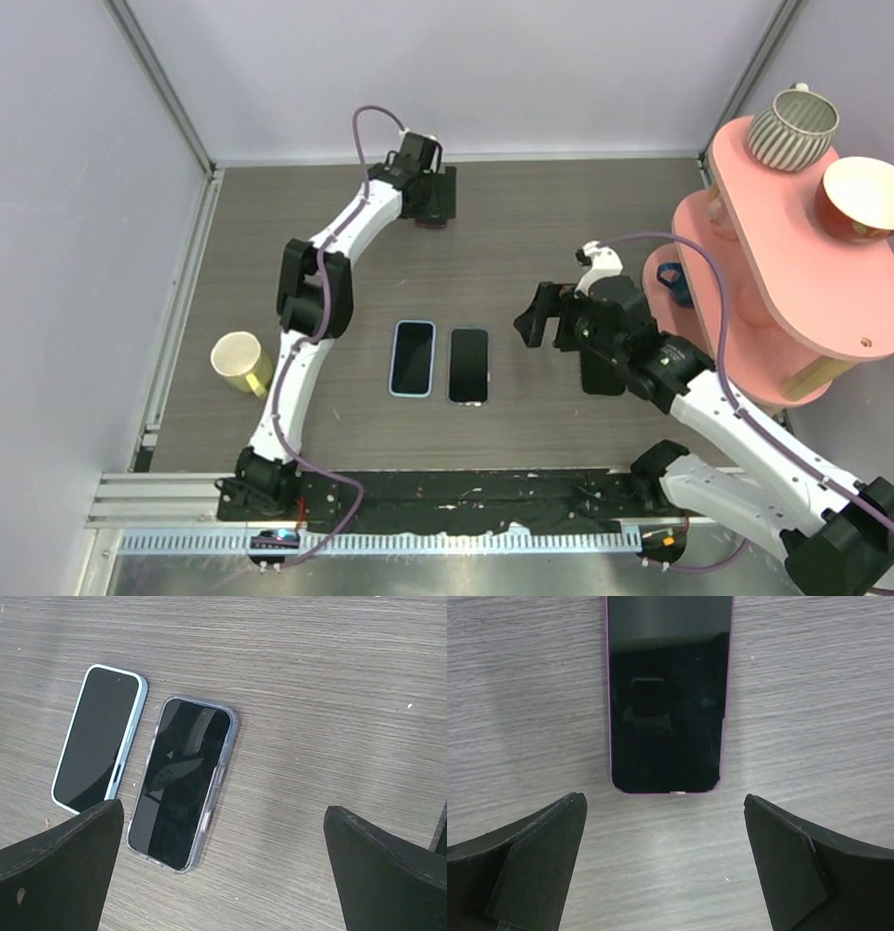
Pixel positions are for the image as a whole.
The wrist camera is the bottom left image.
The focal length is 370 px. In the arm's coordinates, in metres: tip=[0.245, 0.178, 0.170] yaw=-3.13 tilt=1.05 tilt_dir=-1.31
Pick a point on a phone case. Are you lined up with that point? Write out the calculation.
Phone case: pixel (225, 753)
Where the gripper would land if it went straight down: (303, 813)
Offset right in the image ~ -0.062 m
Offset up in the image ~ 0.050 m
Image right, in the arm's axes = (cos(yaw), sin(yaw)) = (cos(-3.13), sin(-3.13)) = (-1.000, -0.012)
Image up, in the arm's axes = (-sin(yaw), cos(yaw)) = (0.012, -1.000)
Move = offset right * image right + offset up * image up = -0.062 * (-1.000, -0.012) + 0.050 * (0.012, -1.000) = (0.063, -0.049) m
Target = tip + move = (0.245, 0.178) + (0.063, -0.049) = (0.308, 0.129) m
Distance to move = sqrt(0.063**2 + (-0.049)**2) = 0.080 m
Lined up (within 0.02 m)? 0.080 >= 0.02, so no
